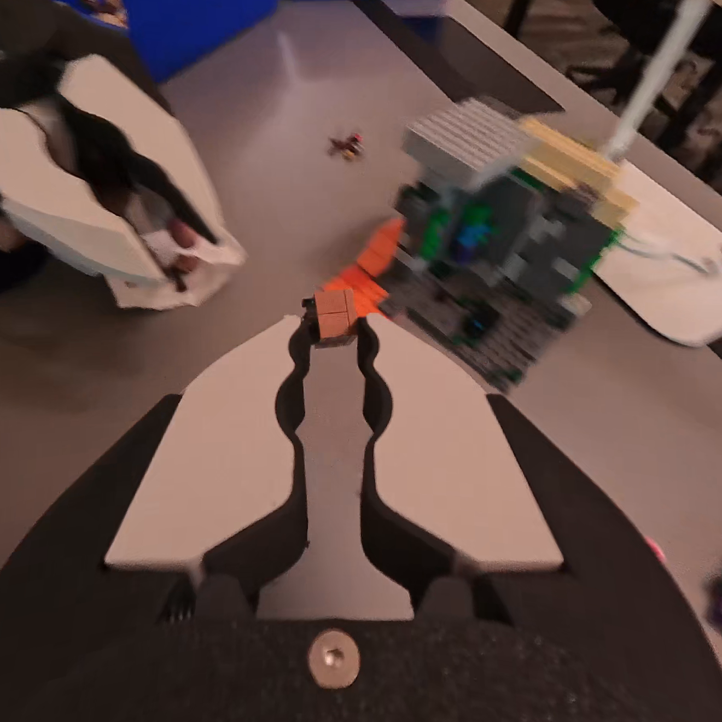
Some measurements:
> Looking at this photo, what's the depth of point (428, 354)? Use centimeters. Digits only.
10.9
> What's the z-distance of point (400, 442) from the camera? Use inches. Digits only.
3.3
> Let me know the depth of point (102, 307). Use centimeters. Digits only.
25.0
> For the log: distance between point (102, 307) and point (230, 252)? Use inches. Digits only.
3.2
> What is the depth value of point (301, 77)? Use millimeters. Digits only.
446
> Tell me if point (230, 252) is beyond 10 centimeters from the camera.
yes
